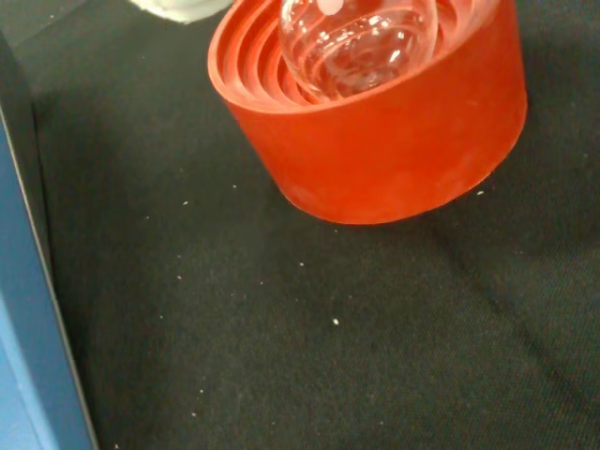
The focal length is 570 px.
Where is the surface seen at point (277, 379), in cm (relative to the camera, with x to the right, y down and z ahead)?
(-0.7, 4.3, 16.1)

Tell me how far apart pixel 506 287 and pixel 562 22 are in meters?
0.113

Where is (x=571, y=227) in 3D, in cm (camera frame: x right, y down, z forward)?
(7.3, 0.0, 15.7)

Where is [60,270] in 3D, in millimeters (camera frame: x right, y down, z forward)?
(-94, 17, 225)

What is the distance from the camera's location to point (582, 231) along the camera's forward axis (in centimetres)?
15.5

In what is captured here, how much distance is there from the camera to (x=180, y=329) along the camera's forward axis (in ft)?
0.605

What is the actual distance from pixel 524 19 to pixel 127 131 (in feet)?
0.582

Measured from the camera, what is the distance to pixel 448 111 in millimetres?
154

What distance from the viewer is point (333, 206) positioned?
0.181m

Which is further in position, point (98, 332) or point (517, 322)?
point (98, 332)

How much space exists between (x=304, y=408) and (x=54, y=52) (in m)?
0.300

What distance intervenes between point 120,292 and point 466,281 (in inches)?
4.72

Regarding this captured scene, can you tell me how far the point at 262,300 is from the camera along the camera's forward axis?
0.180 meters

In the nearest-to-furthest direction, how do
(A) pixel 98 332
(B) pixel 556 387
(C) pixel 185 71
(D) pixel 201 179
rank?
1. (B) pixel 556 387
2. (A) pixel 98 332
3. (D) pixel 201 179
4. (C) pixel 185 71

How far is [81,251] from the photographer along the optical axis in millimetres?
227

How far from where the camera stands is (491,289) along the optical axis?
15.4 cm

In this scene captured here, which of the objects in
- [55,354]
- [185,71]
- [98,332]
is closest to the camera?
[55,354]

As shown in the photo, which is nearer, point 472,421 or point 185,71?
point 472,421

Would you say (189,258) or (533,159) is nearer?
(533,159)

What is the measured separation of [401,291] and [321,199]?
0.039m

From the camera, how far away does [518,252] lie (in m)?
0.158

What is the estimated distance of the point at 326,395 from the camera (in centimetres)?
15.2
